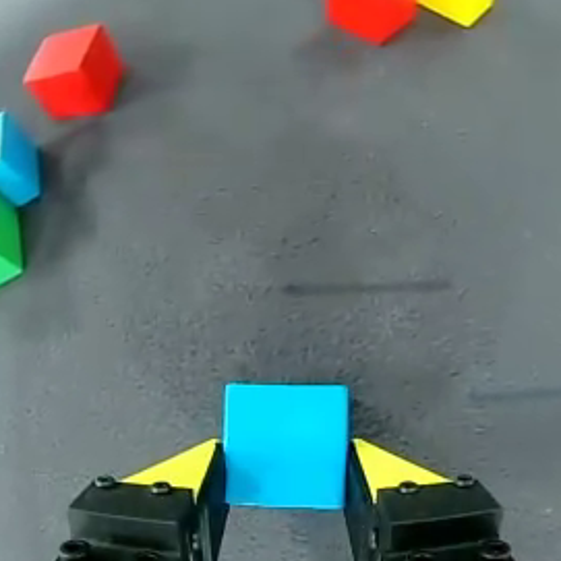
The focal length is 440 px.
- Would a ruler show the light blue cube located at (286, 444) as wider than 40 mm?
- no
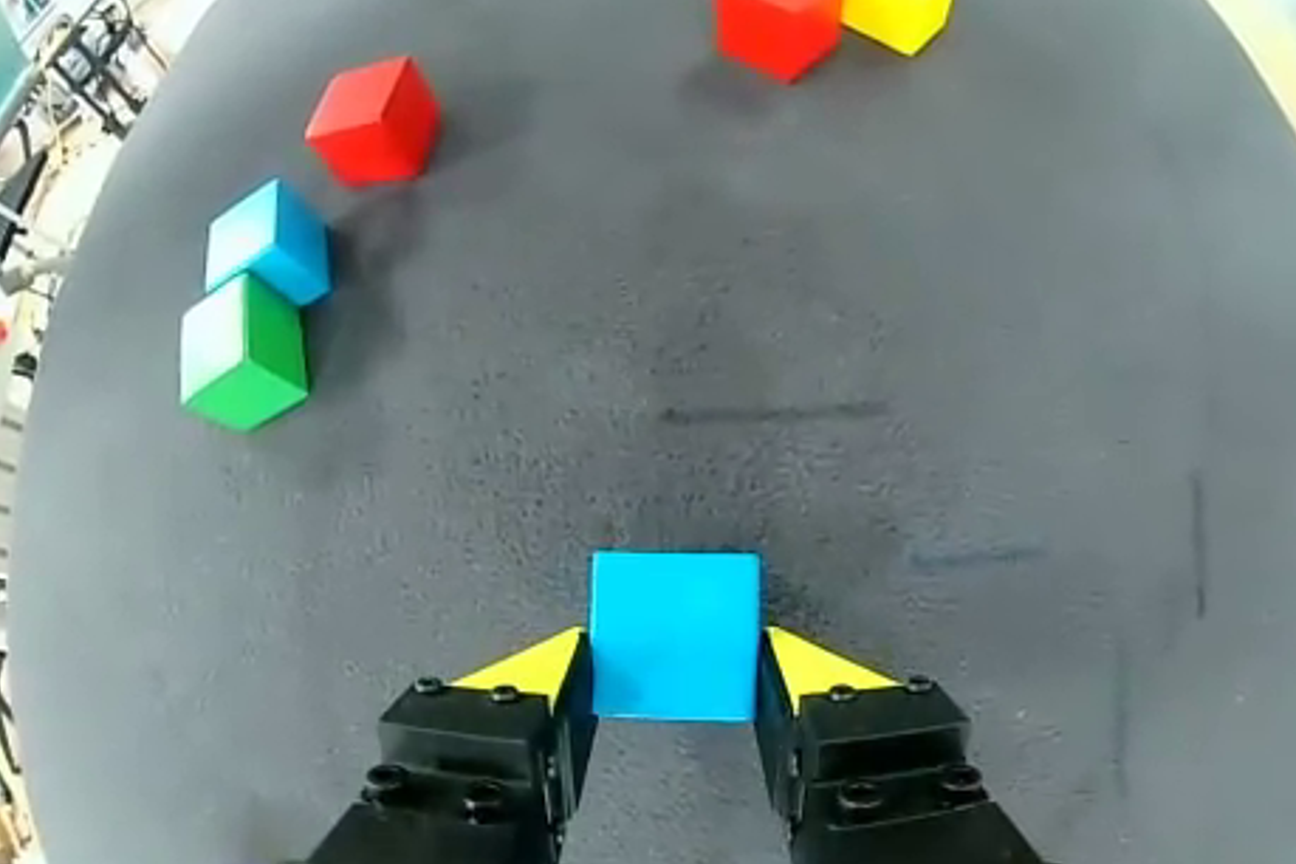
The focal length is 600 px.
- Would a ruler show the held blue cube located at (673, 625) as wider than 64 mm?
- no
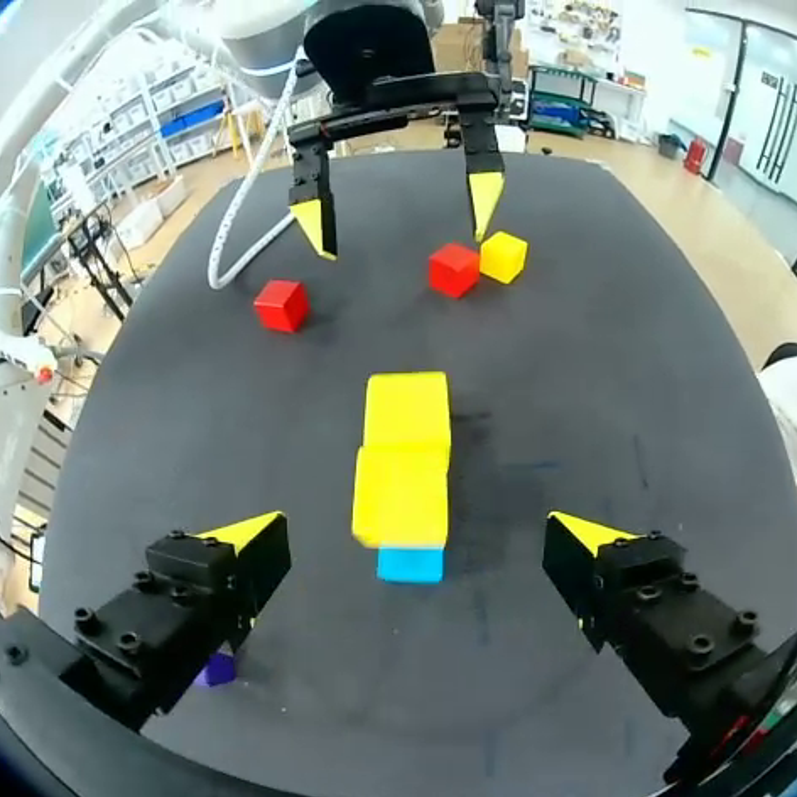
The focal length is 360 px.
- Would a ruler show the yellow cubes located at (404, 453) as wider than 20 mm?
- yes
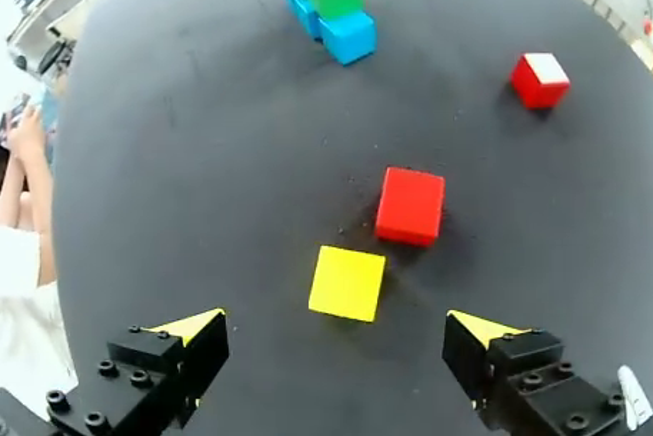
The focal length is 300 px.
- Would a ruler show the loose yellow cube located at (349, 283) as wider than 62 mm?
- no
